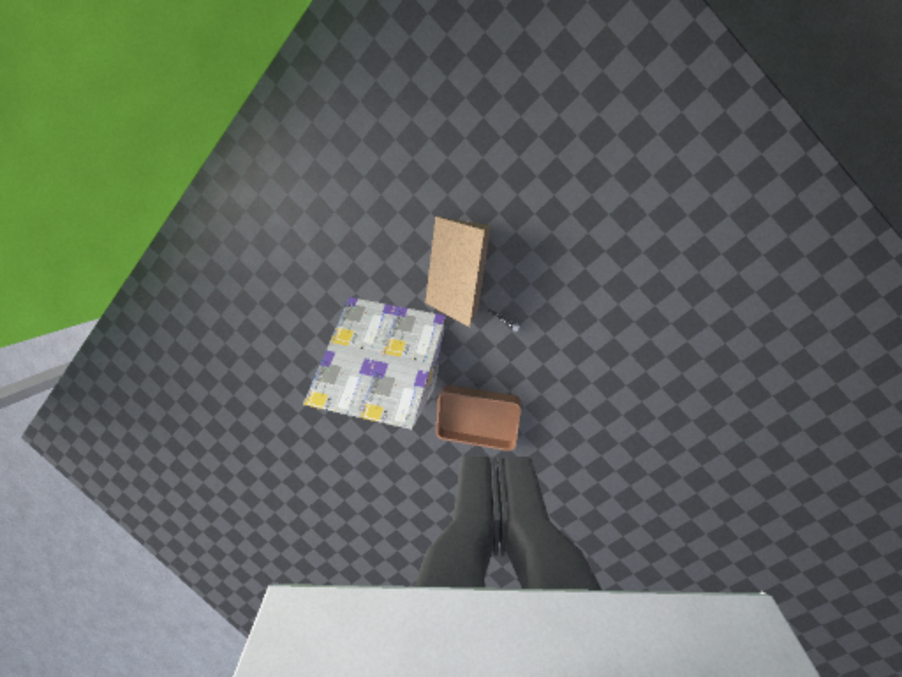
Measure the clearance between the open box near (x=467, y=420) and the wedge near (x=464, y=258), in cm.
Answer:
8
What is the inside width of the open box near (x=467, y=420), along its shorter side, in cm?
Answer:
5
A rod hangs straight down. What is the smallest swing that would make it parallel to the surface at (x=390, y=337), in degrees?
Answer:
40
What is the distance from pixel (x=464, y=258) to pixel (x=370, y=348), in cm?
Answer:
12
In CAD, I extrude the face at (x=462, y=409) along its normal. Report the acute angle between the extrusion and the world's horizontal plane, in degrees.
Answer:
90
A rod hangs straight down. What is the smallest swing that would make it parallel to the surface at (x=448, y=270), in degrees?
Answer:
46
